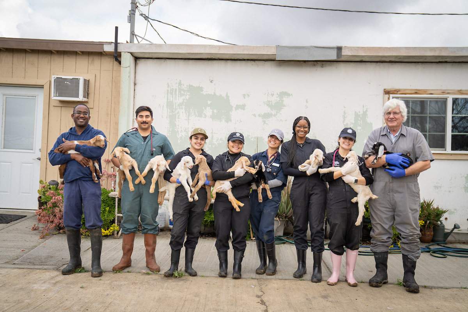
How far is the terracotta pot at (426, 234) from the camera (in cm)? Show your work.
Edge pixels: (425, 227), (425, 242)
Actual span ≈ 28.3 cm
Span in pixels = 242 − 227 = 15 px
Focal length ≈ 300 px
Distance = focal length × actual span ÷ span in pixels = 300 × 28.3 ÷ 15 = 566.0 cm
